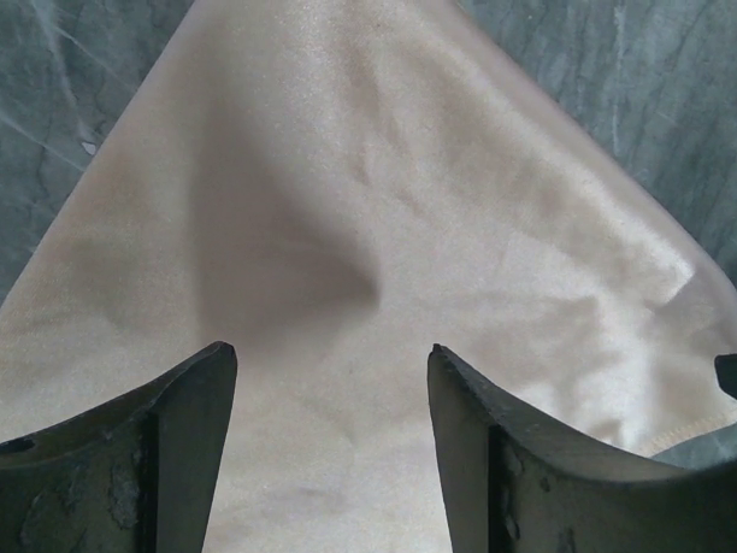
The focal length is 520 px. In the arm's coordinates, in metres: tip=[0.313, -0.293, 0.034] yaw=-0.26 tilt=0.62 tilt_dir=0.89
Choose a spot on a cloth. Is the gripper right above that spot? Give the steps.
Cloth: pixel (346, 205)
Where the gripper would land: (312, 324)
Error right in the picture ≈ 0.011 m
Error up in the picture ≈ 0.038 m
Picture right, in the arm's axes = (cos(yaw), sin(yaw)) = (cos(-0.26), sin(-0.26)) = (0.966, -0.257)
Picture up, in the arm's axes = (-sin(yaw), cos(yaw)) = (0.257, 0.966)
Move = error right · picture right + error up · picture up = 0.011 · (0.966, -0.257) + 0.038 · (0.257, 0.966) = (0.020, 0.034) m
New position = tip + move = (0.313, -0.293) + (0.020, 0.034) = (0.333, -0.259) m
Distance to move = √(0.020² + 0.034²) = 0.039 m
Lined up (within 0.02 m)? 0.039 ≥ 0.02, so no
